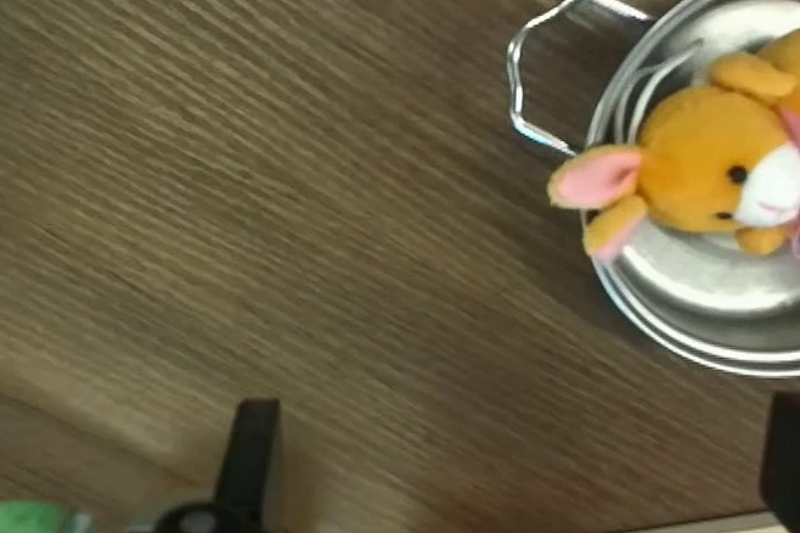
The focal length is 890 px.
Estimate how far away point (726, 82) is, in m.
0.21
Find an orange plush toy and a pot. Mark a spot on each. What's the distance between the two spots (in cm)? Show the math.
Orange plush toy: pixel (747, 157), depth ≈ 20.2 cm
Pot: pixel (773, 315), depth ≈ 25.0 cm
Gap in the image plane ≈ 4.4 cm
Depth gap = 25.0 - 20.2 = 4.8 cm
Distance = √(gap in the image plane² + depth gap²) = √(4.4² + 4.8²) = 6.5 cm
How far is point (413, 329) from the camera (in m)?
0.27
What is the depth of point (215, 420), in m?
0.28
